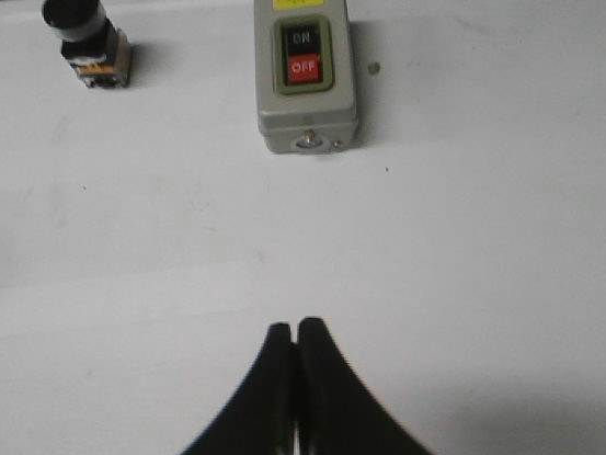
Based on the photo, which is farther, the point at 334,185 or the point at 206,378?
the point at 334,185

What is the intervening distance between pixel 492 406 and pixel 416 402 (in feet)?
0.127

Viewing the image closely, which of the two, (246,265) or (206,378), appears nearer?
(206,378)

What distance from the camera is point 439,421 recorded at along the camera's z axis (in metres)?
0.287

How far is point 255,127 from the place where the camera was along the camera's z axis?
1.160 ft

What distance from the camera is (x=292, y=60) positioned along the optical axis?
30.9 centimetres

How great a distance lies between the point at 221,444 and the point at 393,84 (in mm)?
321

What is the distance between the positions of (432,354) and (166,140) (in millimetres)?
212

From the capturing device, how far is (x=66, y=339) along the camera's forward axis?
12.24 inches

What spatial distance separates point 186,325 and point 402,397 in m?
0.126

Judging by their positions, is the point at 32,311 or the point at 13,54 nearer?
the point at 32,311

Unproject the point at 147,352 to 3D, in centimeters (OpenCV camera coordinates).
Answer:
(-8.8, 7.1, 30.6)

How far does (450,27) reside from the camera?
37.3 centimetres

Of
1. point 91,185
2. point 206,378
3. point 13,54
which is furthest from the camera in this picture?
point 13,54

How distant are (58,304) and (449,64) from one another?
0.954 feet

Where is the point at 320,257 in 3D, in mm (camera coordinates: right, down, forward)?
(10, 18, 321)

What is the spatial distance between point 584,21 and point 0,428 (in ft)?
1.443

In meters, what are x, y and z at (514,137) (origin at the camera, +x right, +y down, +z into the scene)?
(0.132, -0.056, 0.341)

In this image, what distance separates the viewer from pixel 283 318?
1.016 ft

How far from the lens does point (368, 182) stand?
0.336 metres

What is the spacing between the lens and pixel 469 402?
0.948 ft

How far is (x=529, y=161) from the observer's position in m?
0.335

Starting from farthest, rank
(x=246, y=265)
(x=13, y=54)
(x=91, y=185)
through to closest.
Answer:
1. (x=13, y=54)
2. (x=91, y=185)
3. (x=246, y=265)
